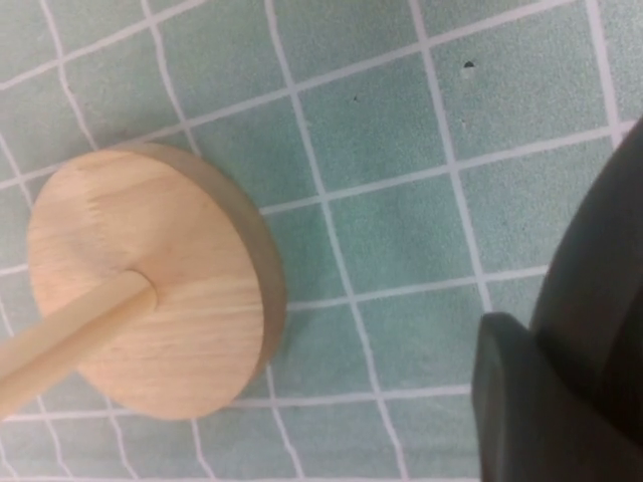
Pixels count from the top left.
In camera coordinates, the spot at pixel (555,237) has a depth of 20.4cm.
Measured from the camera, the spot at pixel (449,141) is 20.9cm away.
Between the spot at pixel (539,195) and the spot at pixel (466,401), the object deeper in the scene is the spot at pixel (466,401).
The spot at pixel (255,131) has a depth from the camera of 23.7cm.
